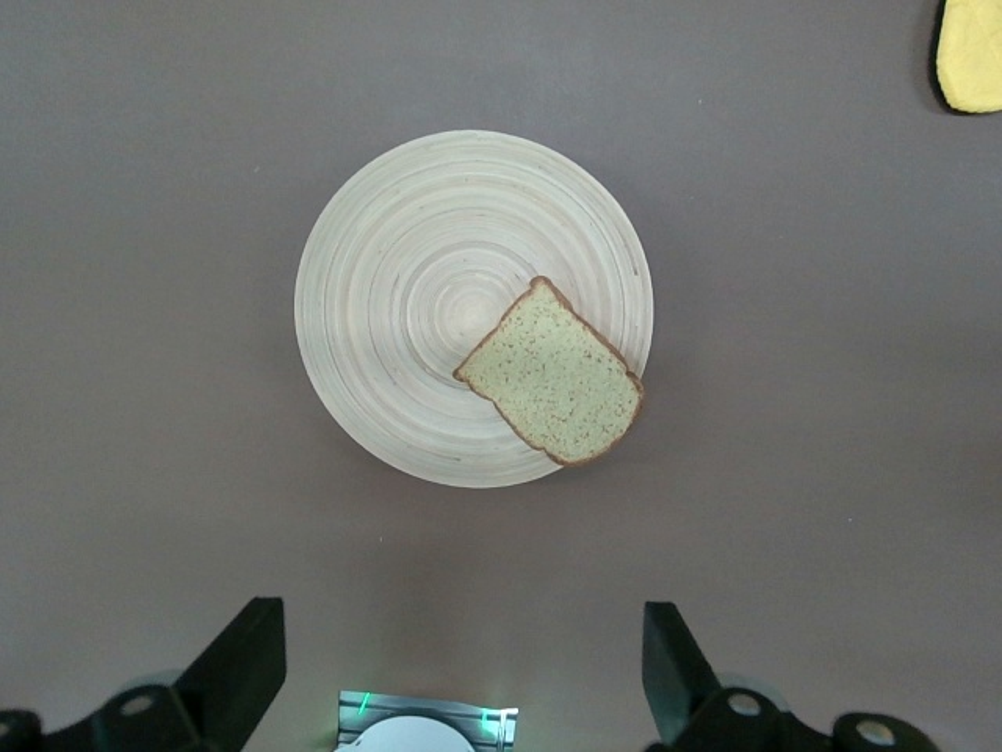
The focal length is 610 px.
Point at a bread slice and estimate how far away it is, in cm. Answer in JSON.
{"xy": [551, 375], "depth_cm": 51.3}
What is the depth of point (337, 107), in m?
0.499
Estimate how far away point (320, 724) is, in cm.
67.1
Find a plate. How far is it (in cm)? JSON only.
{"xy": [440, 231], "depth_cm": 51.0}
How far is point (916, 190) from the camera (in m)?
0.503
